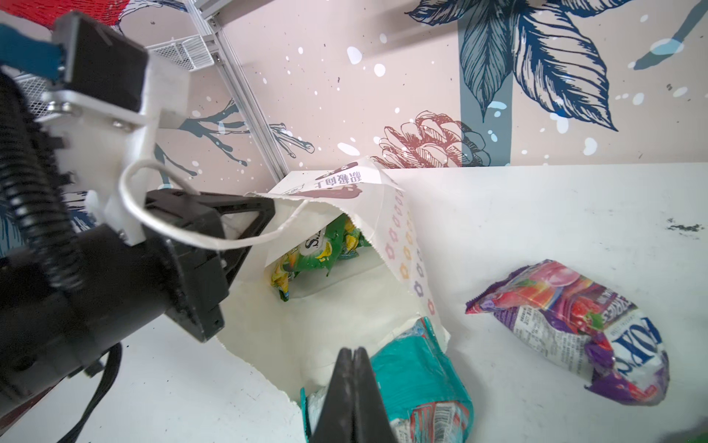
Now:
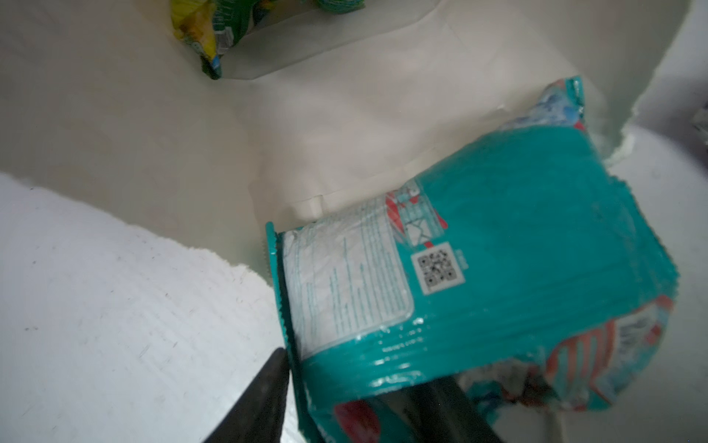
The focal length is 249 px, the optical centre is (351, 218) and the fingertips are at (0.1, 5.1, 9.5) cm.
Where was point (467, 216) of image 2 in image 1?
[382, 370]
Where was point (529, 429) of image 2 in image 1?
out of view
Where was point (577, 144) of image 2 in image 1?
[421, 342]
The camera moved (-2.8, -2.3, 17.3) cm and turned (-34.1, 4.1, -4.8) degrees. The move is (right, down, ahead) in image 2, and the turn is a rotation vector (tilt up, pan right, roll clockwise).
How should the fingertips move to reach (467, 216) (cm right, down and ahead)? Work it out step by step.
Match in image 1: (382, 370)
Lens distortion: small
Without the rotation = (382, 370) rotated by (34.1, -4.1, 4.8) degrees = (355, 207)
Parallax in x = 355 - 467 = -112 px
Pixels from centre = 355 - 351 = 4 px
Depth = (focal length * move right - pixels from centre * move ahead) / parallax = (249 * (-2.8) - 4 * 17.3) / (-112) = (-697.2 - 69.2) / (-112) = -766.4 / (-112) = 6.8 cm
Right of the camera = (x - centre x) * depth / focal length = (467 - 351) * 6.8 / 249 = 3.2 cm
Down from the camera = (y - centre y) * depth / focal length = (216 - 218) * 6.8 / 249 = -0.1 cm
From the fingertips = (right, down, depth) - fingertips = (3.2, -0.1, 6.8) - (0.1, 5.1, 9.5) = (3.1, -5.2, -2.7) cm
Between the fingers? no
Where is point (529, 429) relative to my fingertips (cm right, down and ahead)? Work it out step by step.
Match in image 1: out of view, so can't triangulate
Estimated depth ~ 10.4 cm
Right of the camera ~ 7.5 cm
Down from the camera ~ 8.2 cm
From the fingertips = (right, down, depth) - fingertips = (7.5, 8.2, 10.4) - (0.1, 5.1, 9.5) = (7.4, 3.1, 0.9) cm
Between the fingers? no
